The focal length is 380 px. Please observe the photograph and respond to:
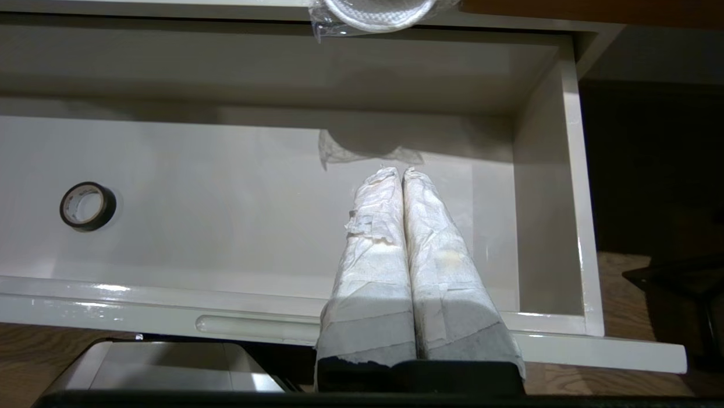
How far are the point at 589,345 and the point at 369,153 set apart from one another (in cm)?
30.6

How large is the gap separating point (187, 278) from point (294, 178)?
0.17 meters

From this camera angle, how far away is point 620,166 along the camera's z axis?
2.771 feet

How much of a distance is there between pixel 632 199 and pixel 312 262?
775 millimetres

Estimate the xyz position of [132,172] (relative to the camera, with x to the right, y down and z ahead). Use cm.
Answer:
(-28.3, -3.8, 46.4)

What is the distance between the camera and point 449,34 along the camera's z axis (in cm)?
34.9

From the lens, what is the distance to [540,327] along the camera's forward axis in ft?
0.84

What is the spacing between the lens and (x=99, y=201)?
1.487 feet

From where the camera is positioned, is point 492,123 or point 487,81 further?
point 492,123

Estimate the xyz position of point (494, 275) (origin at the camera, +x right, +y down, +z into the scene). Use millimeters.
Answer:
(149, 81, 416)

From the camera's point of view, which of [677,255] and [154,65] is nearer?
[154,65]

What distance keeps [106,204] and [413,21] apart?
397 mm

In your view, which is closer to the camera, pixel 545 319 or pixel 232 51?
pixel 545 319

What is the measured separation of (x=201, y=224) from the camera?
44.3 cm

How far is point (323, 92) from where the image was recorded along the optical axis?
448mm

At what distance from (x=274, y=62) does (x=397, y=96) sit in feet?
0.47

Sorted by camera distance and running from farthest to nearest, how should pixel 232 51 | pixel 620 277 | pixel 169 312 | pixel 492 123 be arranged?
pixel 620 277, pixel 492 123, pixel 232 51, pixel 169 312

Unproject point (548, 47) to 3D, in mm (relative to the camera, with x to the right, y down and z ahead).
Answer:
(171, -143, 339)

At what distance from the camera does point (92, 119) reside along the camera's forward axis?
48.7 centimetres

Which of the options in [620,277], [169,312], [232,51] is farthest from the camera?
[620,277]

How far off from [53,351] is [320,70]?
83.1 centimetres

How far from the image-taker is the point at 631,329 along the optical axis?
2.452 feet

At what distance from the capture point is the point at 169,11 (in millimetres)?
352
